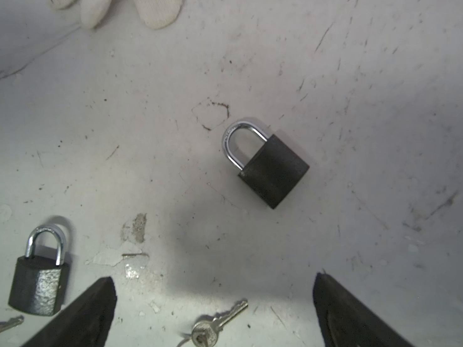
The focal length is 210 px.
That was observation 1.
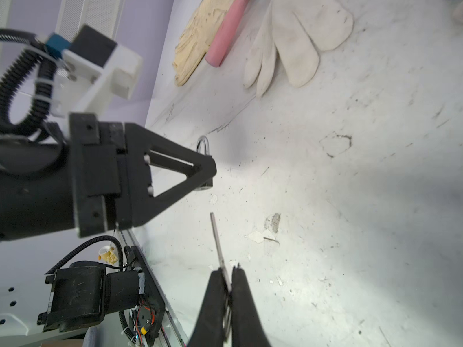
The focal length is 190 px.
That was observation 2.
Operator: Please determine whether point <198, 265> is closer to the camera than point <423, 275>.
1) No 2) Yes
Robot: 1)
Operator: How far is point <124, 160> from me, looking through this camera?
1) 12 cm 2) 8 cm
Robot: 1)
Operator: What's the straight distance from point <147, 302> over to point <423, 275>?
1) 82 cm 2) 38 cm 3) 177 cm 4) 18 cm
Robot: 2)
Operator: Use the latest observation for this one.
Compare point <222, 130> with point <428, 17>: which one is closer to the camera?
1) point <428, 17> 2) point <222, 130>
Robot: 1)
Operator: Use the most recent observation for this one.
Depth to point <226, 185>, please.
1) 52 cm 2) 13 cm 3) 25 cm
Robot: 3)
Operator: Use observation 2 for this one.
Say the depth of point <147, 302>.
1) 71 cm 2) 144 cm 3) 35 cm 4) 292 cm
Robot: 3)
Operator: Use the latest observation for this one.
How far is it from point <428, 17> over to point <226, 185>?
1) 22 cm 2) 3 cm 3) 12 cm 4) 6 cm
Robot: 1)
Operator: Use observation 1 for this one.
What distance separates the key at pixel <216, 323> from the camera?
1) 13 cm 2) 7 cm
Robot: 1)
